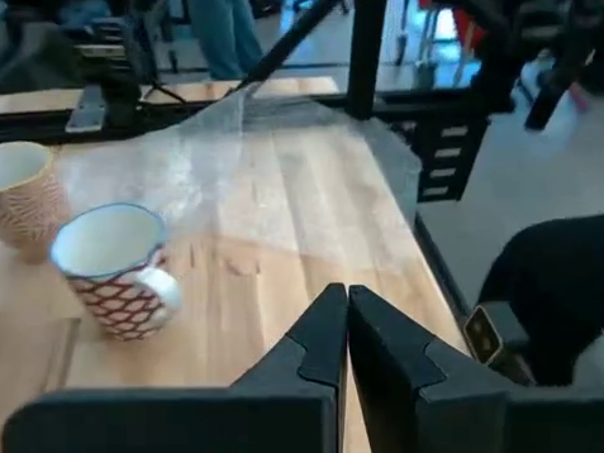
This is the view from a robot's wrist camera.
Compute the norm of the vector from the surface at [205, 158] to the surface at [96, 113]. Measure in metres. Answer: 0.182m.
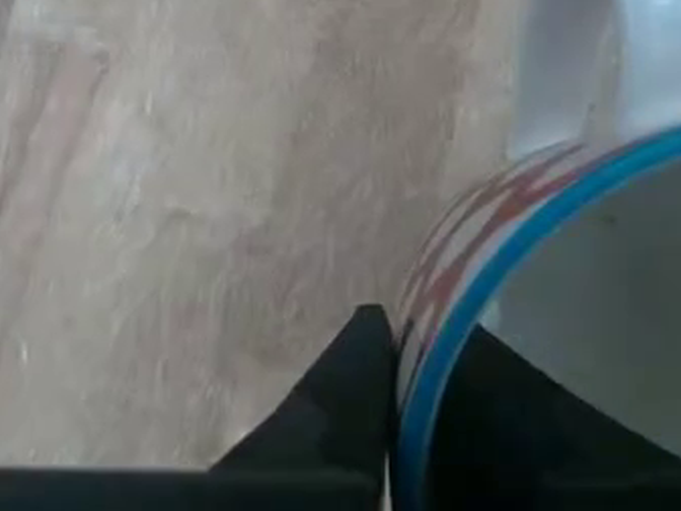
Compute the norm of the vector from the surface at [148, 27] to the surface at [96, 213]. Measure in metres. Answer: 0.057m.
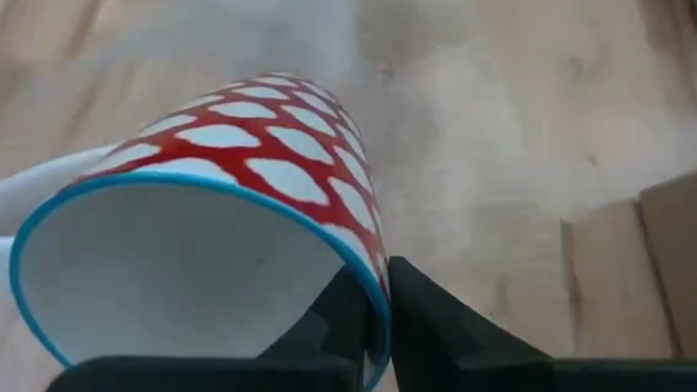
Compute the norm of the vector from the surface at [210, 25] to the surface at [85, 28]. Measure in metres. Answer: 0.073m.
